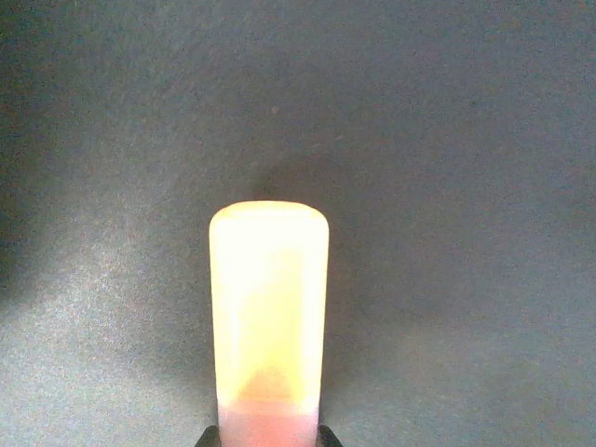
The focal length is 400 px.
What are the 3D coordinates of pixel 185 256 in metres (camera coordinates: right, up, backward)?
(-0.027, -0.008, -0.096)

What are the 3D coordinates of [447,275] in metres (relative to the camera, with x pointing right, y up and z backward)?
(0.037, -0.013, -0.104)

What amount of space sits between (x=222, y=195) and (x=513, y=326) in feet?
0.271

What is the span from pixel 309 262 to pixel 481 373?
0.212 feet

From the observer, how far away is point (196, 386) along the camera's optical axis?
0.103 m

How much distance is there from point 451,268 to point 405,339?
2.2cm

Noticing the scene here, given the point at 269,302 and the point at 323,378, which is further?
the point at 323,378

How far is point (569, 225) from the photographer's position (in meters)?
0.105

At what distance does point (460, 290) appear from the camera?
10.6 centimetres

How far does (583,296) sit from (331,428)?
74 mm

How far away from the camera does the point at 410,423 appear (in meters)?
0.113

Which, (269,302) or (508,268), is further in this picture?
(508,268)

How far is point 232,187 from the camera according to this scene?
94 mm

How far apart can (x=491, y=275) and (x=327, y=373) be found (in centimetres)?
4.9

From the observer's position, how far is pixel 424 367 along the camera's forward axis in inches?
4.30

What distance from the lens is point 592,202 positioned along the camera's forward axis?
104mm

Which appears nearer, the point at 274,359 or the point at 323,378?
the point at 274,359

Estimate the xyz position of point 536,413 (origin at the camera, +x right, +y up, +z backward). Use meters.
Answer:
(0.066, -0.053, -0.117)

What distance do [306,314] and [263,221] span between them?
0.071 ft

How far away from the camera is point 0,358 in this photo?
95 millimetres

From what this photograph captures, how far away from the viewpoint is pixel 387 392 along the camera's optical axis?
11.0cm
